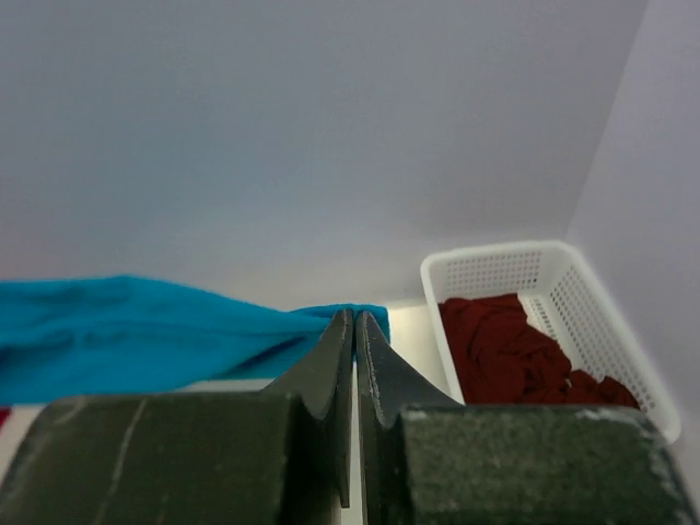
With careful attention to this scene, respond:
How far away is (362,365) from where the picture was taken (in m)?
0.097

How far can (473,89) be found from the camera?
1.755 ft

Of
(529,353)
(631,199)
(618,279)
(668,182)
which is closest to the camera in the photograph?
(668,182)

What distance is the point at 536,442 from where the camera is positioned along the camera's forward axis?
3.1 cm

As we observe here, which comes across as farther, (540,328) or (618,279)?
(540,328)

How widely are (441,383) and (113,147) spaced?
0.574 meters

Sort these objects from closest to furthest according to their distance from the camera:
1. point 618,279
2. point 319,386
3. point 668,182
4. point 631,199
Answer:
point 319,386 < point 668,182 < point 631,199 < point 618,279

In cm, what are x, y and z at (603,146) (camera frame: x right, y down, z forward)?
(34.5, -17.4, 60.2)

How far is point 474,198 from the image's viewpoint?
65.8 cm

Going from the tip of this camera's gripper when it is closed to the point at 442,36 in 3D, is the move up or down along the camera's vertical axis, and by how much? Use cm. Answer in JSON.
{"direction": "up", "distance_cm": 28.4}

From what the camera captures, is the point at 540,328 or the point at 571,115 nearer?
the point at 571,115

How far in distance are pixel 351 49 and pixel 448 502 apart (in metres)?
0.531

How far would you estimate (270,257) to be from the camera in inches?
27.78

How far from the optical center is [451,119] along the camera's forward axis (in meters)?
0.562

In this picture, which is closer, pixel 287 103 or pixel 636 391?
pixel 287 103

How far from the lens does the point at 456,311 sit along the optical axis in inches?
28.41

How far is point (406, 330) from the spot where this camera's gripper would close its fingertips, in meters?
0.614

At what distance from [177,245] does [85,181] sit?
0.499 ft

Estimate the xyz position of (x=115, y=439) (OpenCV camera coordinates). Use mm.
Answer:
(-18, 13, 32)

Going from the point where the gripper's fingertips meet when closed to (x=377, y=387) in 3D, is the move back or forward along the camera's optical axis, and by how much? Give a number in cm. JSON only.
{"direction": "back", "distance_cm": 6.8}

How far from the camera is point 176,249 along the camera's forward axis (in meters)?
0.676

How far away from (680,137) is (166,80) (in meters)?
0.584

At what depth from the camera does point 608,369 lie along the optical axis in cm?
62.0

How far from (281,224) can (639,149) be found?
0.494 metres

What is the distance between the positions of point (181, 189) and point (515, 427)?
63.7cm

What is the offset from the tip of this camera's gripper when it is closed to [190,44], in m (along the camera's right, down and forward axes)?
(-0.184, -0.266, 0.320)

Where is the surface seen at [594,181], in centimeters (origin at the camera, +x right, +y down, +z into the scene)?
(35.0, -13.1, 63.4)
